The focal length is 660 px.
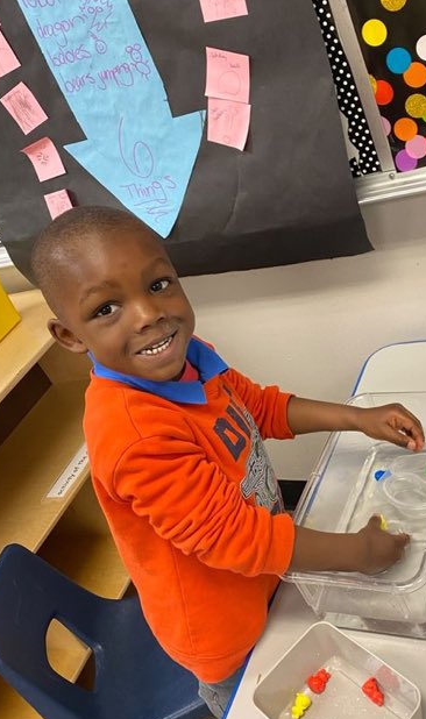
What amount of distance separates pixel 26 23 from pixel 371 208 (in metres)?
0.77

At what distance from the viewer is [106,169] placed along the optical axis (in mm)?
1403

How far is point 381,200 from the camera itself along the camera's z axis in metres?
1.29

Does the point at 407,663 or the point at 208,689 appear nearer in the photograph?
the point at 407,663

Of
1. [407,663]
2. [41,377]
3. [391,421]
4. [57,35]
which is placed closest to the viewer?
[407,663]

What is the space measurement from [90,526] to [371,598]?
1110 millimetres

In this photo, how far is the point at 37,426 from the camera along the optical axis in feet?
5.99

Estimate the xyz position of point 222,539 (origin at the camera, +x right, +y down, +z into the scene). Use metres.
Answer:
(0.01, 0.22, 0.81)

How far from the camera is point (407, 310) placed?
4.80ft

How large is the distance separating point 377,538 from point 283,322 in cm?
84

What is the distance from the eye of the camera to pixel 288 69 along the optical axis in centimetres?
117

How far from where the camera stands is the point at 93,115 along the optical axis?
1.35 m

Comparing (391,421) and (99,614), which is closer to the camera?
(391,421)

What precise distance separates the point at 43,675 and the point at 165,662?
26 centimetres

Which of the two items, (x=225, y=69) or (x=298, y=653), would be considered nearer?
(x=298, y=653)

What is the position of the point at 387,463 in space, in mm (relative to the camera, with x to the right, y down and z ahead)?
(283, 169, 1073)

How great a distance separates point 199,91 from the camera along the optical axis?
4.09ft

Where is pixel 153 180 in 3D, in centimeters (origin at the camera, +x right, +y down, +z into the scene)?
(-12, -37, 138)

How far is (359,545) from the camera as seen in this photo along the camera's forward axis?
85 centimetres

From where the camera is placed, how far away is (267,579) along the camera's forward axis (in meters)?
0.97

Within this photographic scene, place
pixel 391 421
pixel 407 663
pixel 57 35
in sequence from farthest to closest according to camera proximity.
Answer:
pixel 57 35 > pixel 391 421 > pixel 407 663

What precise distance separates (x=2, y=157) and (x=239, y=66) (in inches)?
23.2

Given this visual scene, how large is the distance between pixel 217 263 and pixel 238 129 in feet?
1.02
